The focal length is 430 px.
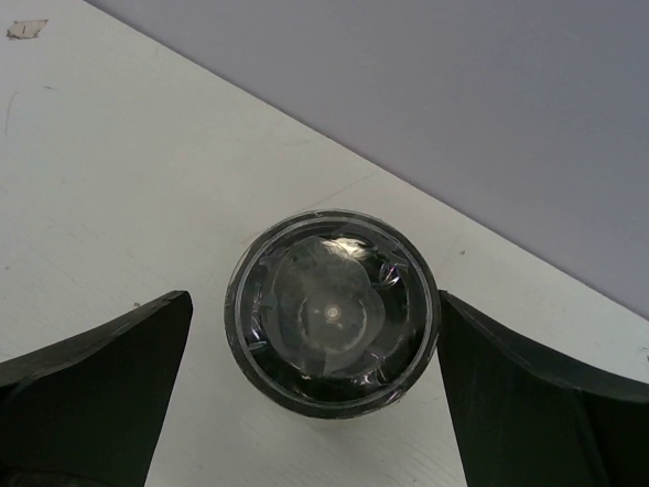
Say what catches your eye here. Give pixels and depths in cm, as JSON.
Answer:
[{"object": "table", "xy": [76, 205], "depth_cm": 28.8}, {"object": "grey-lidded shaker", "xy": [328, 316], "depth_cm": 12.3}]

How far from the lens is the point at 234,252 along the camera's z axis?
0.900 feet

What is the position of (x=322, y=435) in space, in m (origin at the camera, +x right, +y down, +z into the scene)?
(-0.001, 0.104, 0.230)

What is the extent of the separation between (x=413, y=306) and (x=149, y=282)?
19.5cm

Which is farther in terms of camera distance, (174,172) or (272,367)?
(174,172)

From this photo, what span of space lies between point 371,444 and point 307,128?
215 millimetres

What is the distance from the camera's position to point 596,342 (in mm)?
251

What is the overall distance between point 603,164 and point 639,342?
12.3 cm

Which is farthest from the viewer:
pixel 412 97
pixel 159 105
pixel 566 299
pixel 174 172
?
pixel 159 105

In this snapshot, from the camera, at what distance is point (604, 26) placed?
0.520 feet

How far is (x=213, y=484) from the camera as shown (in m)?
0.220

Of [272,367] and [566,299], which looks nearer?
[272,367]

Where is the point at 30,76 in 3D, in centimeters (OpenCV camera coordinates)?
(-22.7, -12.9, 33.5)

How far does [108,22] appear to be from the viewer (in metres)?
0.361

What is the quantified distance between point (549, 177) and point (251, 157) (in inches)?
7.43

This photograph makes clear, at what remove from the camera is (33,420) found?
71mm

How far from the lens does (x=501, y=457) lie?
8.9cm

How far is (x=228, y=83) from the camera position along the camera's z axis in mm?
334
